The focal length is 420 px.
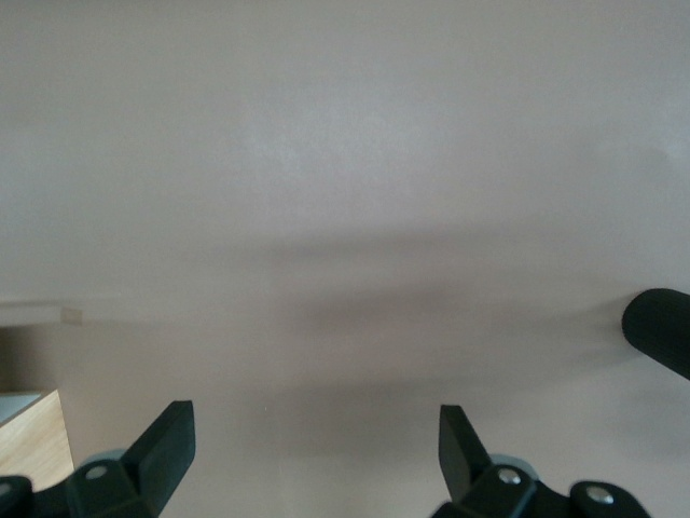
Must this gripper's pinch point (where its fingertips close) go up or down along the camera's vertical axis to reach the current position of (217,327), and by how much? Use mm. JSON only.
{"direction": "down", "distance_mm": 34}

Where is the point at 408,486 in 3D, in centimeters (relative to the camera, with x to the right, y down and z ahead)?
(9.1, 34.0, 62.5)

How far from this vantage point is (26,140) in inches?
21.26

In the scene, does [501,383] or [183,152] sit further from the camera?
[501,383]

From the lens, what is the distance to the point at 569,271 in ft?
1.855

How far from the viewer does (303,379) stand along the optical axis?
0.595m

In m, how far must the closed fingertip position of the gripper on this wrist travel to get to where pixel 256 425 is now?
0.496

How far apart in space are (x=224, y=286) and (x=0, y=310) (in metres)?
0.321

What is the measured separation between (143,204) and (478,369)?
51.2 cm

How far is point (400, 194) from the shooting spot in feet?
1.801

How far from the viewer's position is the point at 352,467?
62.0cm

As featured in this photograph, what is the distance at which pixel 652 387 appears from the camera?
0.595 metres

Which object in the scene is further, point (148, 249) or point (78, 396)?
point (78, 396)

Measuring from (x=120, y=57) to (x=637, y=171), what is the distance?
682 mm

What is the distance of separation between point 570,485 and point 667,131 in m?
0.519

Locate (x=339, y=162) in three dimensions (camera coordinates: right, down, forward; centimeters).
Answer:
(-1.1, -12.7, 54.2)

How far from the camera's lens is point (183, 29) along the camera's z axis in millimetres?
514

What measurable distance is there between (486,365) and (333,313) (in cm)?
22.9

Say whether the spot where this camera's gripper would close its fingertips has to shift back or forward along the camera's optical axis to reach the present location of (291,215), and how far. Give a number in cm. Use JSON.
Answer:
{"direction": "forward", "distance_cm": 39.1}

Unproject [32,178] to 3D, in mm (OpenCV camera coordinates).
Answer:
(-418, -109, 548)

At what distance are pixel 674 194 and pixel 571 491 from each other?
0.604 meters

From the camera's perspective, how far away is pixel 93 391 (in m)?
0.602

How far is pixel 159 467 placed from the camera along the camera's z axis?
0.406ft

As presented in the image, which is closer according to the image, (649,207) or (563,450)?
(649,207)

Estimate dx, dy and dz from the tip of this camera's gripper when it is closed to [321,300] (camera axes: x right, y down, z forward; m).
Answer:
(-0.025, -0.005, 0.411)
